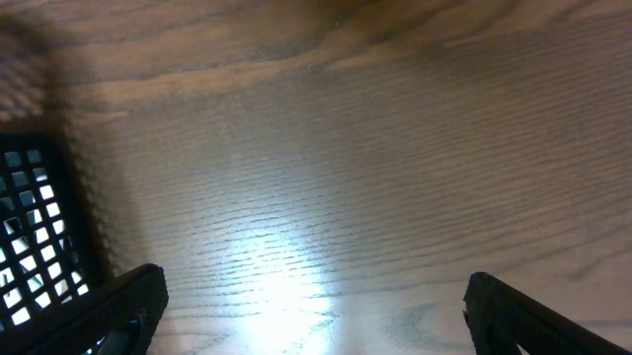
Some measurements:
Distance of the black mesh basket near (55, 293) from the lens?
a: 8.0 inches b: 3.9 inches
a
